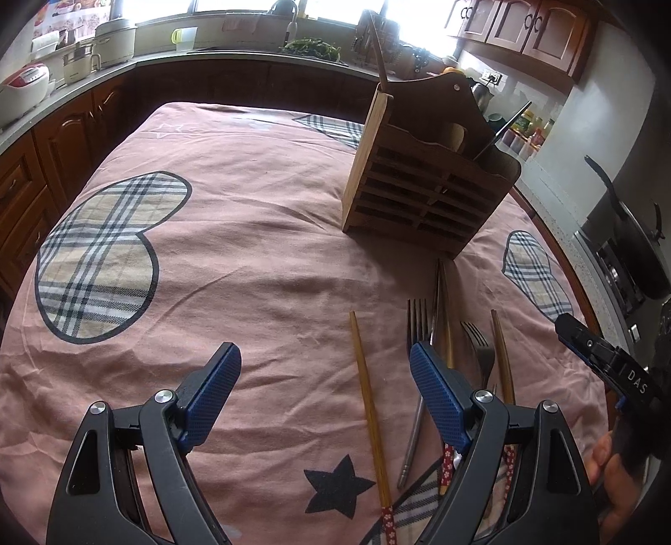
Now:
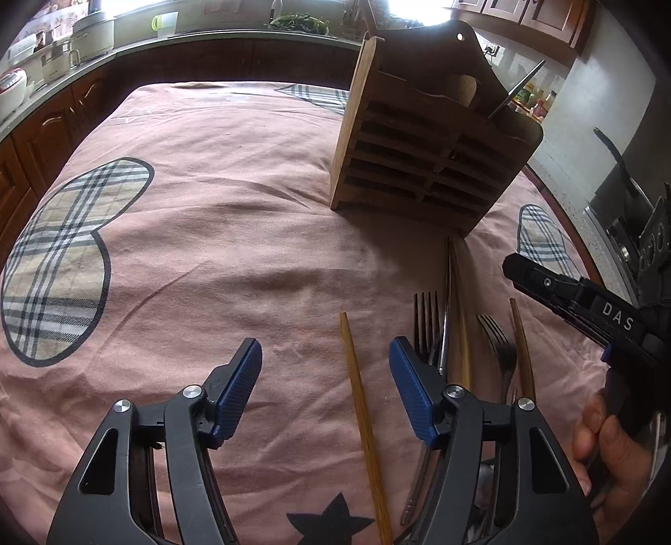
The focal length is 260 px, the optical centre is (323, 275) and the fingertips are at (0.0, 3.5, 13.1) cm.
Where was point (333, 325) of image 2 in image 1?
[344, 321]
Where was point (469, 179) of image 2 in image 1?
[457, 210]
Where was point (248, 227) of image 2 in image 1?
[277, 242]
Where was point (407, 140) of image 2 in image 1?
[407, 178]
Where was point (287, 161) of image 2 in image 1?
[306, 188]
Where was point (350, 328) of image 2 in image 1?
[358, 324]
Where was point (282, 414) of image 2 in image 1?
[303, 386]
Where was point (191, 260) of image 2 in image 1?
[231, 265]
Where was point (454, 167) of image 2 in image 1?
[445, 201]
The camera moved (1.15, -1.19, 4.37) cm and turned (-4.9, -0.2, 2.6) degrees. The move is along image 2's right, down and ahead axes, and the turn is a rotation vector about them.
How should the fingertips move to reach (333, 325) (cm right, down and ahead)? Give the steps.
Match in image 1: (344, 321)
Lens distortion: small
With the camera's turn undone = (344, 321) rotated by (4.9, 0.2, -2.6) degrees = (346, 297)
Parallax in y = 297 - 325 = -28 px
Pixels from centre = 297 - 275 = 22 px
Depth = (focal length * move down - pixels from centre * move ahead) / parallax = (260 * (-1.19) - 22 * 4.37) / (-28) = (-309.4 - 96.14) / (-28) = -405.54 / (-28) = 14.5 cm
Right of the camera = (x - centre x) * depth / focal length = (333 - 323) * 14.5 / 260 = 0.6 cm
Down from the camera = (y - centre y) * depth / focal length = (325 - 275) * 14.5 / 260 = 2.8 cm
From the fingertips = (right, down, depth) - fingertips = (0.6, 2.8, 14.5) - (0.0, 3.5, 13.1) = (0.6, -0.7, 1.4) cm
Between the fingers? no
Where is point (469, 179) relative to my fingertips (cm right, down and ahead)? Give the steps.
Match in image 1: (457, 210)
Lens distortion: too large to triangulate
Depth by eye ≈ 17.2 cm
Right of the camera ≈ 11.6 cm
Down from the camera ≈ -7.6 cm
From the fingertips = (right, down, depth) - fingertips = (11.6, -7.6, 17.2) - (0.0, 3.5, 13.1) = (11.6, -11.1, 4.1) cm
Between the fingers? no
